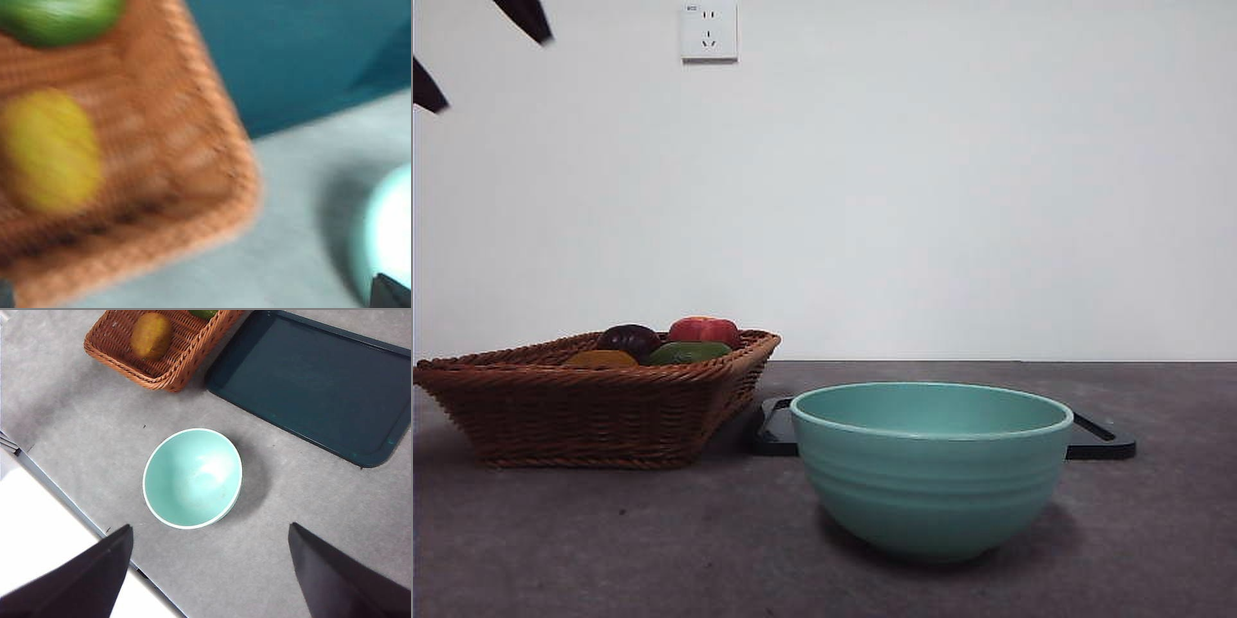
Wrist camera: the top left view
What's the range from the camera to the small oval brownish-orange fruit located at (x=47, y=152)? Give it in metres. About 0.293 m
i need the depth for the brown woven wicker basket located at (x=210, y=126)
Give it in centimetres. About 32.8 cm
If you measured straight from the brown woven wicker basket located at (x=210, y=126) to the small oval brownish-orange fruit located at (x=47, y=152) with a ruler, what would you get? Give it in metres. About 0.094 m
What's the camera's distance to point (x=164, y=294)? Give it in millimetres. About 342 mm
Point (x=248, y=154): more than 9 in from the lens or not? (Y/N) Y
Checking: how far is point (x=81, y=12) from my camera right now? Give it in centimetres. About 33.2 cm
